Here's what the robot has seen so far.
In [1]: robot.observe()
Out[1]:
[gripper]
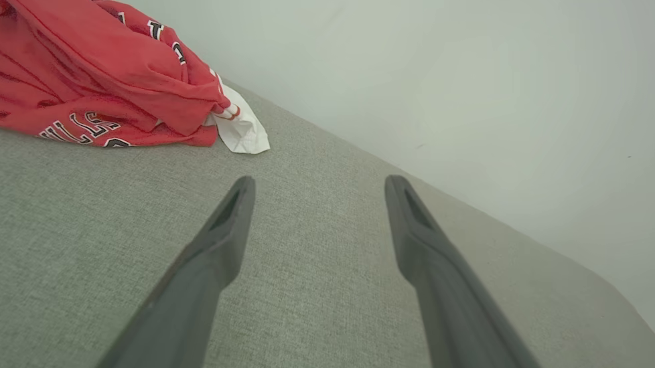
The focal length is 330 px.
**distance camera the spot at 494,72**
575 millimeters

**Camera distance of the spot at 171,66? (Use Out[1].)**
240 millimeters

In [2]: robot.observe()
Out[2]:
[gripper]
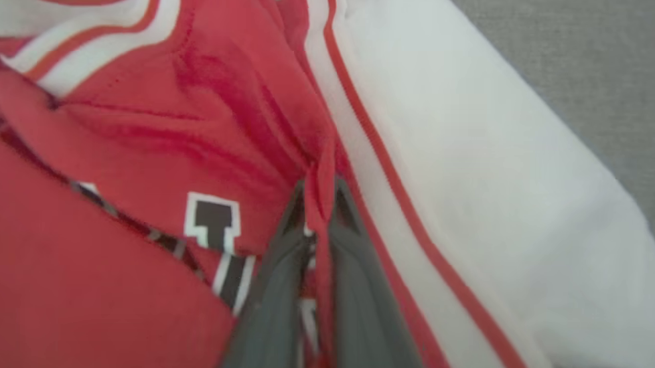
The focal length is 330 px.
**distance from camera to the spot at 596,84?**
104 millimeters

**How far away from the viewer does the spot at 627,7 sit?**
110 millimeters

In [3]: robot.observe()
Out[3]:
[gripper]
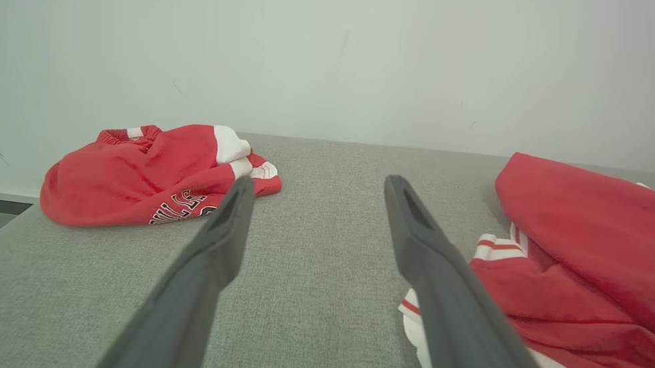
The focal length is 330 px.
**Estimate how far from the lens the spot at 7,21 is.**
566 millimeters

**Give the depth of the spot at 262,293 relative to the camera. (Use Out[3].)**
237 millimeters

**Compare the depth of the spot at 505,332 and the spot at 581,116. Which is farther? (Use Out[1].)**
the spot at 581,116

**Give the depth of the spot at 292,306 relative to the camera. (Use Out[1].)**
217 millimeters

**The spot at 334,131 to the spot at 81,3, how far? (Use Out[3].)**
523 millimeters

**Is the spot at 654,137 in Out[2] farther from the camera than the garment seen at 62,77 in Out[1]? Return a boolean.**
false

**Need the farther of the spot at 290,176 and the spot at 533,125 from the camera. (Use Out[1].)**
the spot at 533,125

